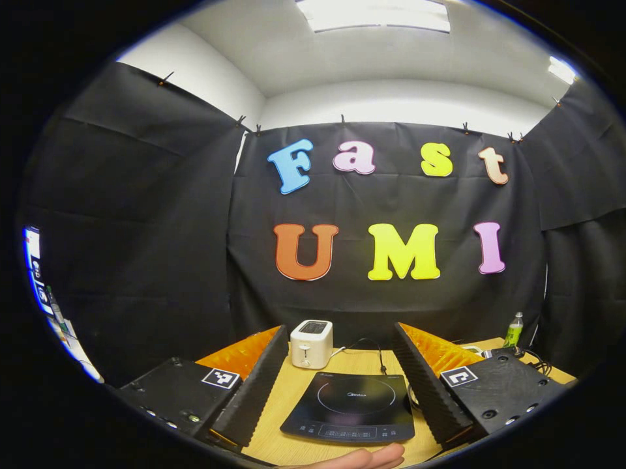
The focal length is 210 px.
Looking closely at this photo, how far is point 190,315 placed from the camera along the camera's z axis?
2.467ft

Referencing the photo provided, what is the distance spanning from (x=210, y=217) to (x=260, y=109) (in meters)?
1.91

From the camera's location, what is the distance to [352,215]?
3.197 ft

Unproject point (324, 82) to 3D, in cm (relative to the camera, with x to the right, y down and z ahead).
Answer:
(4.2, -206.5, 186.3)

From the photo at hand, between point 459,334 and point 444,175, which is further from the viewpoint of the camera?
point 444,175

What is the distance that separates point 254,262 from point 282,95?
7.418 ft

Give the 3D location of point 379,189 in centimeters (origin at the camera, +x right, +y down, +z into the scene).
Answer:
(32.3, -25.8, 97.5)

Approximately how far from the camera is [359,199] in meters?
0.98

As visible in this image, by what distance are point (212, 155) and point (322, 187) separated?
632 millimetres

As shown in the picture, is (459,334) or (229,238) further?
(229,238)

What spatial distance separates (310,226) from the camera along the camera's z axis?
1007 millimetres

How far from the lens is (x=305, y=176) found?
105.8 cm

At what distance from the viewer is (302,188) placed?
1052 millimetres

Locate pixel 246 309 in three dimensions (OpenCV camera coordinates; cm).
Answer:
(-35.6, 43.0, 97.9)

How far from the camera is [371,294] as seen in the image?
2.863 feet

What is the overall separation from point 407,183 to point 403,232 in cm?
30.2

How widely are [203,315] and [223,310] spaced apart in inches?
4.79

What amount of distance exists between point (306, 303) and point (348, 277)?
0.806 ft

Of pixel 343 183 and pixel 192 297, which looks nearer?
pixel 192 297

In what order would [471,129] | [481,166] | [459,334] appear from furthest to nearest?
[471,129]
[481,166]
[459,334]

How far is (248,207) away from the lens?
42.14 inches

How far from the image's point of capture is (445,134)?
967mm

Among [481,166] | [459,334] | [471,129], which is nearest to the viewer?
[459,334]
